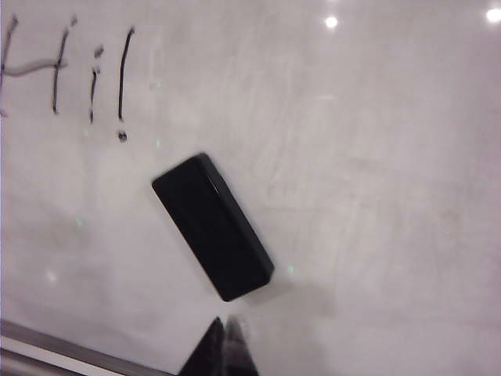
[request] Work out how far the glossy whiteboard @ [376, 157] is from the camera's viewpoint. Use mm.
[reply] approximately 280 millimeters
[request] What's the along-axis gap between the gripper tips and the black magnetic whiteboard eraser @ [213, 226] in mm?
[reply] approximately 171 millimeters
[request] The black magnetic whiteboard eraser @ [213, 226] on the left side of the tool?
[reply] yes
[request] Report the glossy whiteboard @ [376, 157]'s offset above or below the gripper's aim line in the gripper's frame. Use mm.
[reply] down 45 millimeters
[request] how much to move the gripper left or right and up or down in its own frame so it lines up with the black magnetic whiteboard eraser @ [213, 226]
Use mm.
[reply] left 29 millimeters, then down 100 millimeters
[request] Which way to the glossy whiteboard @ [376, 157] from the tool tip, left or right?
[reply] right
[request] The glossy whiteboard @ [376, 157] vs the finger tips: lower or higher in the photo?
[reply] higher
